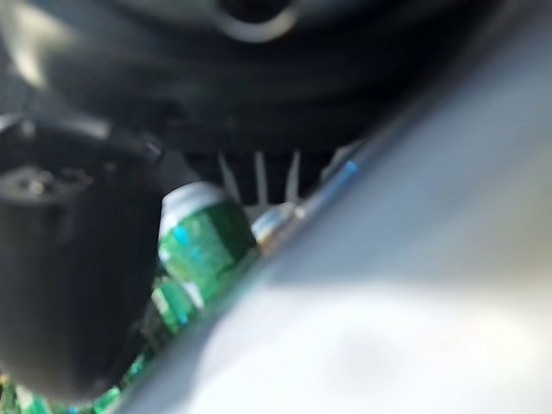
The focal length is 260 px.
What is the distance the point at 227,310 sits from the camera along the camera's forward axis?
65 millimetres

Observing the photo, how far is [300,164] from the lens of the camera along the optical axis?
94mm

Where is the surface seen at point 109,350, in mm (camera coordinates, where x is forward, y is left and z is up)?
(76, 48, -40)

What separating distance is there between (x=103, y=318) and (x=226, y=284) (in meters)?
0.06

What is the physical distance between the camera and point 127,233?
72mm

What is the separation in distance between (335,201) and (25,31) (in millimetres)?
65

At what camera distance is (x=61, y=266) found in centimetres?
6.2

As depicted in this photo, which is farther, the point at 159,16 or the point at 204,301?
the point at 204,301

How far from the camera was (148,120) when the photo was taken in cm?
6.1

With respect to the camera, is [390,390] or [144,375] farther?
[144,375]

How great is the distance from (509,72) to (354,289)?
0.04 m

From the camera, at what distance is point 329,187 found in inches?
2.72

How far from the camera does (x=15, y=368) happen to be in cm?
6.5

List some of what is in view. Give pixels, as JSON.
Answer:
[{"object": "green can", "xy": [203, 241]}]

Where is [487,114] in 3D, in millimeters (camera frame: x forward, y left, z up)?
(42, -35, 17)

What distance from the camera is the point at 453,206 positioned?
3.9cm
